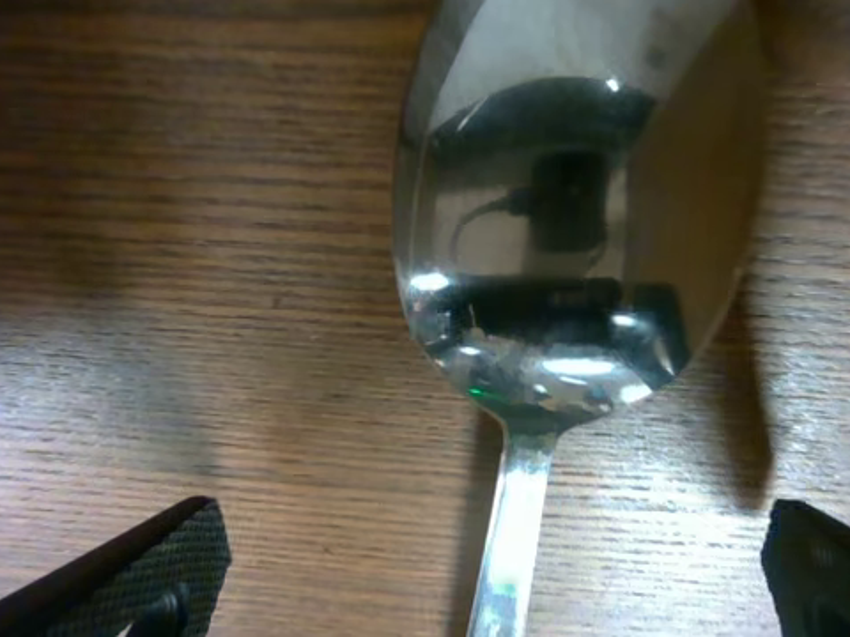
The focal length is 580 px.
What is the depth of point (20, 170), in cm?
8.1
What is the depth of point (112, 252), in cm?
8.6
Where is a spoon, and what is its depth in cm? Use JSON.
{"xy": [578, 156], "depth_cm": 6.7}
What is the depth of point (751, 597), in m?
0.112
